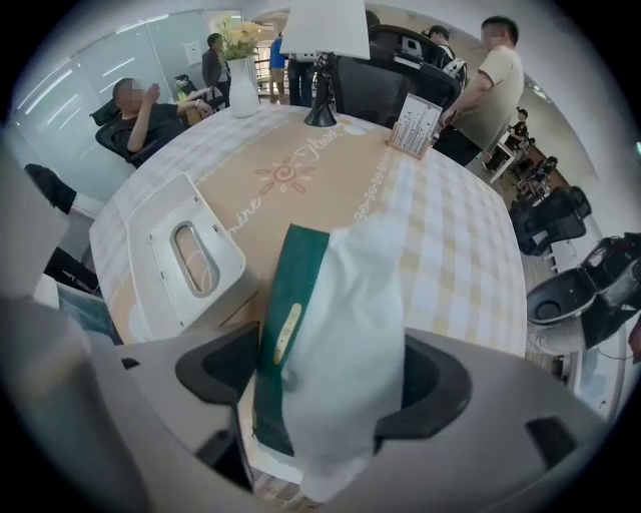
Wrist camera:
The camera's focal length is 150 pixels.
Camera-to-surface at <255, 155> range? (Unit: centimetres)

Close to 29 cm.

Of the surface at <382, 179> and the surface at <249, 252>, which lies nearer to the camera?

The surface at <249, 252> is the nearer one.

Quick check: how far is the surface at <398, 217> from the surface at <249, 252>? (Unit: centimetres)

approx 24 cm

How far off is the surface at <398, 217> from whoever took this picture? (Unit: centimetres)

The surface at <398, 217> sits about 23 cm away.

Depth ordering question: the surface at <265, 162> in front of the surface at <220, 275> relative to the camera? Answer yes or no.

No.

How far from the surface at <264, 132> is the surface at <220, 275>? (Unit: centimetres)

That's roughly 39 cm.

depth from camera for the surface at <264, 132>
(Unit: centimetres)

Maybe 34 cm.

So how far is the surface at <255, 155> from the surface at <382, 179>? (Unit: centimetres)

About 27 cm, straight-line.

